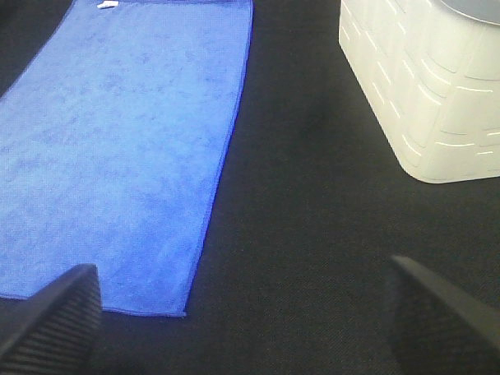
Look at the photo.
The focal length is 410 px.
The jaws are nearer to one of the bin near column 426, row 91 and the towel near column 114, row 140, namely the bin.
